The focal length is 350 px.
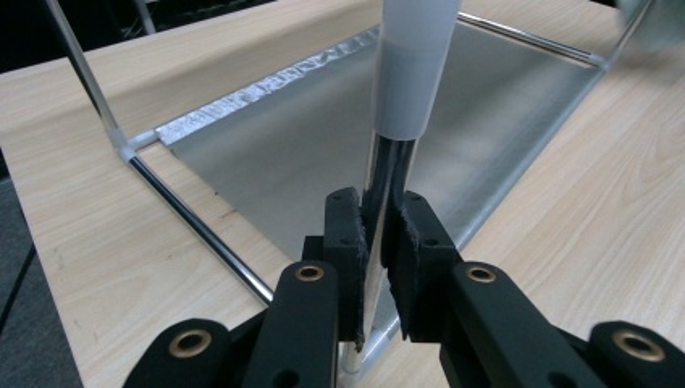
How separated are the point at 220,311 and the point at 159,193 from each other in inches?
4.71

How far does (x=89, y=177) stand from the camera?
0.290 meters

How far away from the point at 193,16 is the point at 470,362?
2.456 m

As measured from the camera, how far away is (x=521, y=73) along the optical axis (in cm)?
41.4

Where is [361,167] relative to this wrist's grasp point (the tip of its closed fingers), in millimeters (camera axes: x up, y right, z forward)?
(31, 7, 191)

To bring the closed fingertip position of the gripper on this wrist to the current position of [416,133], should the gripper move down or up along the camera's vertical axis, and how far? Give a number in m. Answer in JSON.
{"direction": "up", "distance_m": 0.021}

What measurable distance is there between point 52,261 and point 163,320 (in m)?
0.098

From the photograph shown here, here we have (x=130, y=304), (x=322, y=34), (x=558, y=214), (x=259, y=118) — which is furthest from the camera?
(x=322, y=34)

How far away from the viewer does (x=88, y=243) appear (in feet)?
0.811

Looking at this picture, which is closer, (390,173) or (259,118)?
(390,173)

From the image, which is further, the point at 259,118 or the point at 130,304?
the point at 259,118

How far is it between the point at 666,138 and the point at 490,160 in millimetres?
188

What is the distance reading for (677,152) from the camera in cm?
32.6

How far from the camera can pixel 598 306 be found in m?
0.225

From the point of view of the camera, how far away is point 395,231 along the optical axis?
3.80 inches

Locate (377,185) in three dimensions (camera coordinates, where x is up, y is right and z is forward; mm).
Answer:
(2, 9, 89)

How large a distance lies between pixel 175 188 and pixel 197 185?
0.018m

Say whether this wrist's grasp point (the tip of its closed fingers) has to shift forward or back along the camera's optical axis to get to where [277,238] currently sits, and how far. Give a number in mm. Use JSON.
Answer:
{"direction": "forward", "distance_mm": 141}

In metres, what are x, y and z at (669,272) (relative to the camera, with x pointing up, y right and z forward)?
(-0.054, 0.228, 0.242)

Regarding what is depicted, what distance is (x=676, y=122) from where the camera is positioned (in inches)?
14.14

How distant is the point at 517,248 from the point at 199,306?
0.221 m

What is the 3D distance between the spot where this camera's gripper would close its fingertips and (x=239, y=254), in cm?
15.8

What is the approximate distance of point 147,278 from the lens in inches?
9.07

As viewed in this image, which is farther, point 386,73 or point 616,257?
point 616,257

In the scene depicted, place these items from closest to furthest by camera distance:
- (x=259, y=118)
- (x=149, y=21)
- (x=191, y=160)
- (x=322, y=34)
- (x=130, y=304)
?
(x=130, y=304)
(x=191, y=160)
(x=259, y=118)
(x=322, y=34)
(x=149, y=21)

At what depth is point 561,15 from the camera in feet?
1.749

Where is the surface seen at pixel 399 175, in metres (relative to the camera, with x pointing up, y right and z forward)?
(0.005, 0.014, 0.087)
